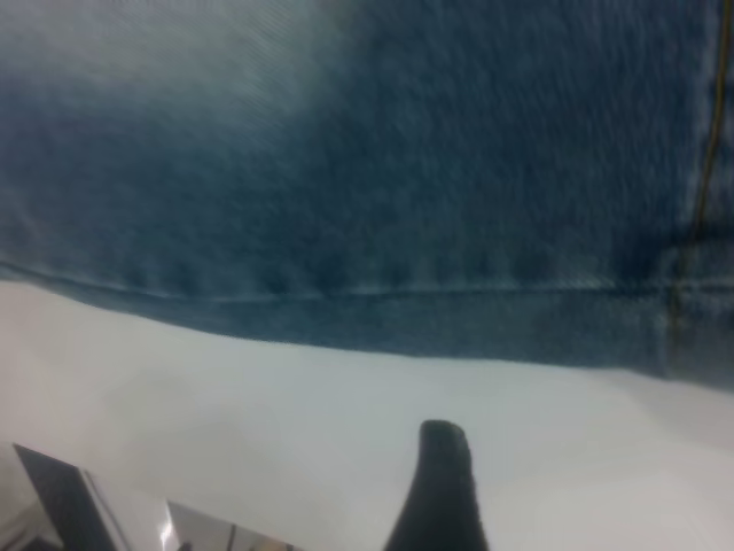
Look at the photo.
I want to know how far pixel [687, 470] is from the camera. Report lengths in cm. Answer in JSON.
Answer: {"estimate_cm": 16.6}
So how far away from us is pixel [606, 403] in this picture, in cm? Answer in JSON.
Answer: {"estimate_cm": 17.1}
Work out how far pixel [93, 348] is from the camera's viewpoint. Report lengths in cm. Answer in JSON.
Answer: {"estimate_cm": 27.0}
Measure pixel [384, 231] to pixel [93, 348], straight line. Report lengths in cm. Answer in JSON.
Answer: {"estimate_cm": 15.3}
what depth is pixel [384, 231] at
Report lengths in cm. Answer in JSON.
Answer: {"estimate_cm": 16.9}
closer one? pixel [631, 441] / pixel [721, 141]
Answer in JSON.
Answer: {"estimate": "pixel [721, 141]"}
